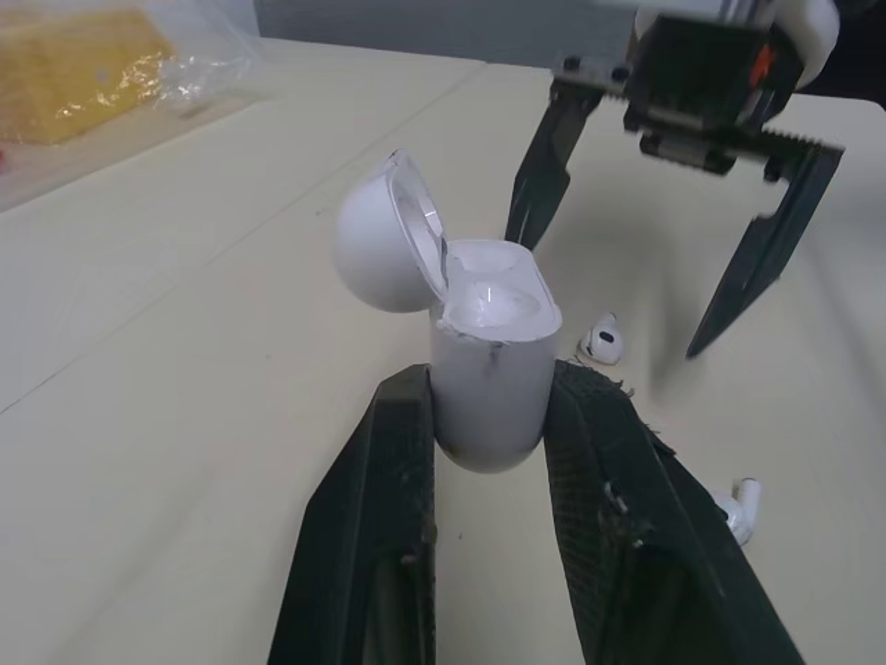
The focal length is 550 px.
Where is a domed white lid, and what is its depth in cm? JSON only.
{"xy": [389, 234], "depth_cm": 7.7}
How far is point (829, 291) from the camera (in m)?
0.260
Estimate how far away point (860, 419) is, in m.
0.199
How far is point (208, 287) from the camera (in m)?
0.268
